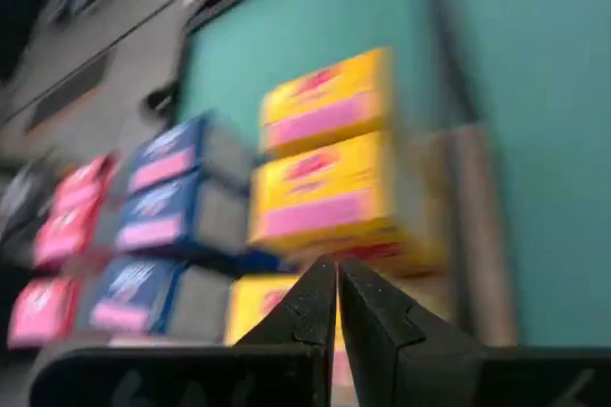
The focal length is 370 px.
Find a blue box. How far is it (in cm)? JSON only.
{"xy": [184, 216], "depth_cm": 21.3}
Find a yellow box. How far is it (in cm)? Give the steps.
Pixel: (328, 106)
Edges: (261, 122), (389, 86)
Apparent span = sqrt((389 - 261)^2 + (122 - 86)^2) = 133 px
Physical span: about 7.0 cm
Distance from the camera = focal length * physical span / apparent span = 370 * 7.0 / 133 = 19.5 cm
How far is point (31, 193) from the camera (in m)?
2.79
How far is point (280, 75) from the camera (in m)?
0.48
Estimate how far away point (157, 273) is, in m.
0.21
